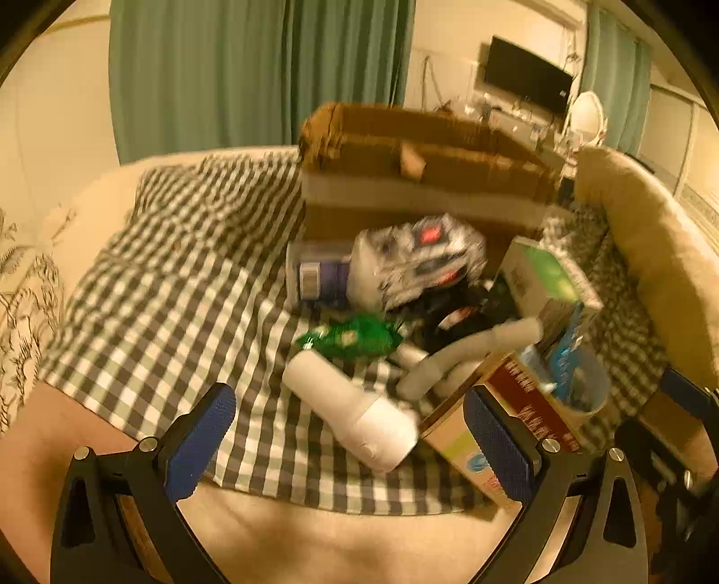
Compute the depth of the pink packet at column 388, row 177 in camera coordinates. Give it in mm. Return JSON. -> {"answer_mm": null}
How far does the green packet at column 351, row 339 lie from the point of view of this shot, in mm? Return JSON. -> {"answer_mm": 204}
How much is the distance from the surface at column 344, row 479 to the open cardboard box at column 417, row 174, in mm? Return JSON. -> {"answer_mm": 234}
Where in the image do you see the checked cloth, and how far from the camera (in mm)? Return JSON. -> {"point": [180, 315], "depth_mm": 190}
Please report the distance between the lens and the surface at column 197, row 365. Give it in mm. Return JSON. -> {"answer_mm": 178}
